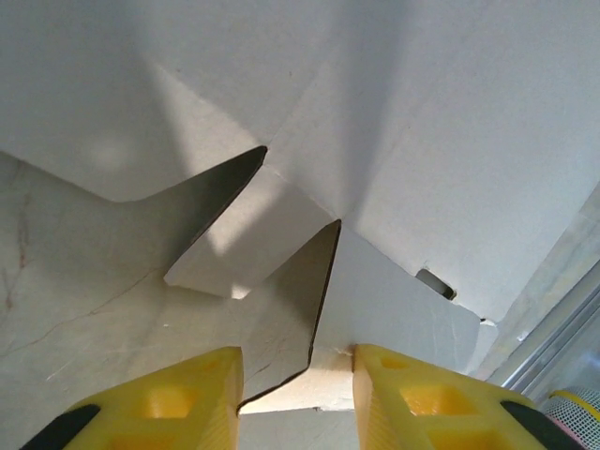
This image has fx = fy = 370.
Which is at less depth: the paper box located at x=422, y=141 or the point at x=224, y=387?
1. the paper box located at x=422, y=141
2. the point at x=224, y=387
2.
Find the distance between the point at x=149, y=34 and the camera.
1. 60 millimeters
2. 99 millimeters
1.
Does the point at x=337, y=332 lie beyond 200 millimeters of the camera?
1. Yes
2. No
2.
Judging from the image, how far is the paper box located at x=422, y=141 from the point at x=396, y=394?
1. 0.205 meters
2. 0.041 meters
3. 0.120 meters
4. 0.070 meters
4.
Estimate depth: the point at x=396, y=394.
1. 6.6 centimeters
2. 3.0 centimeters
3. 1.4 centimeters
1.
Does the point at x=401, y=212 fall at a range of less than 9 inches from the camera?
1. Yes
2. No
1.
